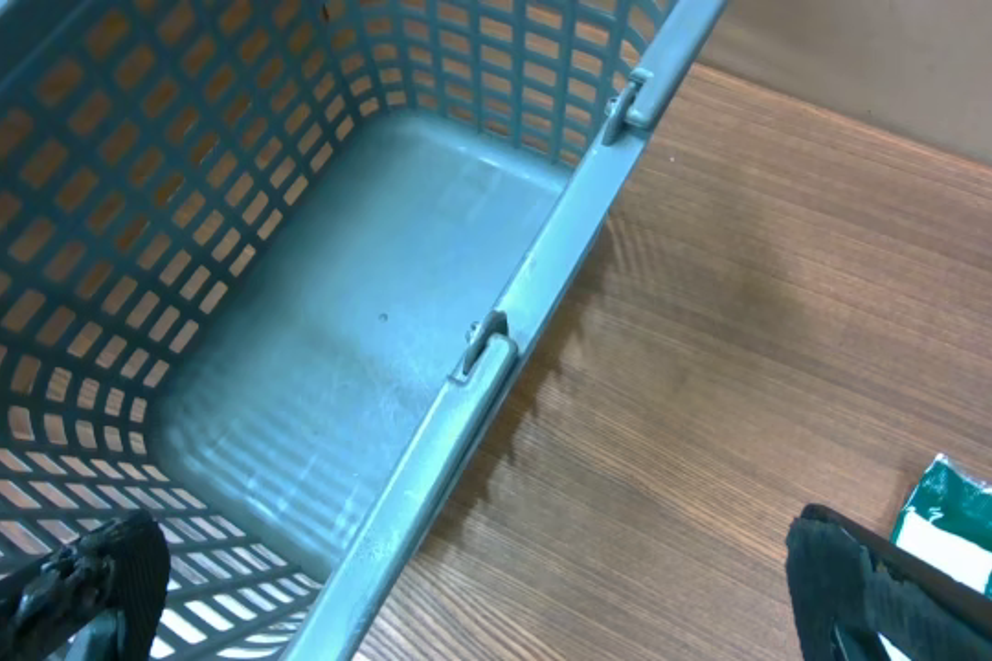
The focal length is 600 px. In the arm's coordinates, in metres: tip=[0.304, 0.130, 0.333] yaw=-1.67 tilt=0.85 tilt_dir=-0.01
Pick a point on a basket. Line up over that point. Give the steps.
Basket: pixel (250, 202)
Where the gripper would land: (528, 568)
Offset right in the picture ≈ -0.200 m
Offset up in the picture ≈ 0.254 m
Picture right, in the arm's axes = (cos(yaw), sin(yaw)) = (cos(-1.67), sin(-1.67)) = (-0.099, -0.995)
Picture up, in the arm's axes = (-sin(yaw), cos(yaw)) = (0.995, -0.099)
Move = offset right × picture right + offset up × picture up = -0.200 × (-0.099, -0.995) + 0.254 × (0.995, -0.099) = (0.273, 0.174) m
Goal = tip + move = (0.304, 0.130) + (0.273, 0.174) = (0.577, 0.304) m
Distance to move = √(0.273² + 0.174²) = 0.324 m
Already lined up (within 0.02 m)? 0.324 ≥ 0.02, so no
